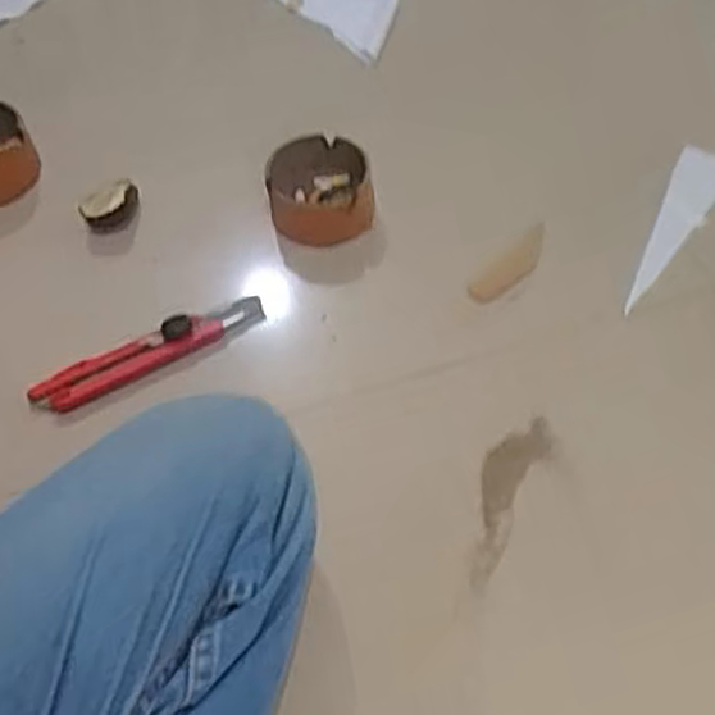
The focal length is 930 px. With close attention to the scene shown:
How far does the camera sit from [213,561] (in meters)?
0.467

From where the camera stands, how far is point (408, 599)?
57.2 cm

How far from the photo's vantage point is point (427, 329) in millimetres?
682

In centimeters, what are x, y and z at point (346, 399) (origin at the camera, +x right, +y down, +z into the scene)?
(-0.7, 2.8, 65.5)

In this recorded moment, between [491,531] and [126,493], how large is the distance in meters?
0.230

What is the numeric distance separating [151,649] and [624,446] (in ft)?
1.097

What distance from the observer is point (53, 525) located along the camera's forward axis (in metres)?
0.461

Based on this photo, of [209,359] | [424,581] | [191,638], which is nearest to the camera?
[191,638]

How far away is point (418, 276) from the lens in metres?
0.714

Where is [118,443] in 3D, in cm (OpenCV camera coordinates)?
(-12.2, 4.3, 49.5)

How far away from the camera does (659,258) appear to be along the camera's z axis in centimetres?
71.8

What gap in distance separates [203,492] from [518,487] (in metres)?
0.223

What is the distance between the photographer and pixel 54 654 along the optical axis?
1.428ft

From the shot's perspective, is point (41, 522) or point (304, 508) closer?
point (41, 522)

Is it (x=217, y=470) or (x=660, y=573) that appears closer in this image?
(x=217, y=470)

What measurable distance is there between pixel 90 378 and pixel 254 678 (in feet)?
0.903

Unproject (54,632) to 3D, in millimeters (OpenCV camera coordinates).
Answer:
(-133, 120, 439)

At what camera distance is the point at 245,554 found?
18.68 inches

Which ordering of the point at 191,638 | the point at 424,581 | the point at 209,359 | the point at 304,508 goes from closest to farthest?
the point at 191,638, the point at 304,508, the point at 424,581, the point at 209,359

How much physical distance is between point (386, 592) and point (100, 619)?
18.5cm

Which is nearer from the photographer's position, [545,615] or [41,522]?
[41,522]

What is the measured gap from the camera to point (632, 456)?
0.624 m

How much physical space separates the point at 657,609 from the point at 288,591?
241 mm
